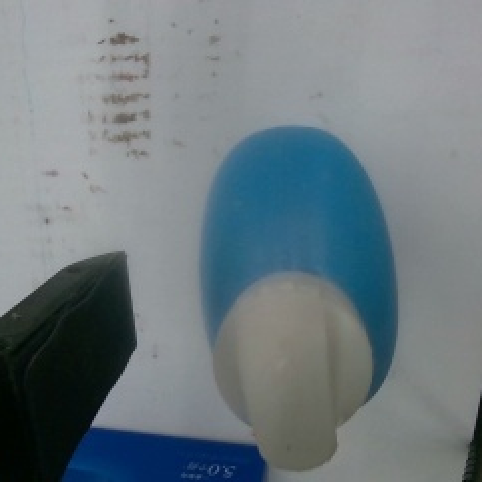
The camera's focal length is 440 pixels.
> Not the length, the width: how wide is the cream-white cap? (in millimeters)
About 31 mm.
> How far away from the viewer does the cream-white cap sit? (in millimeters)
About 88 mm.
